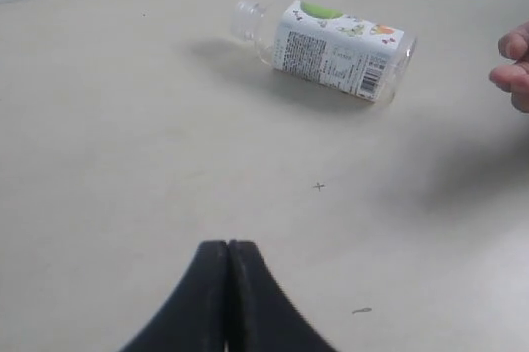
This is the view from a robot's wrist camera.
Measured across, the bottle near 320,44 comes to 6.9 centimeters.
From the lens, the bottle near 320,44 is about 45.9 centimeters away.
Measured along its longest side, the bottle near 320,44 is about 17.7 centimeters.
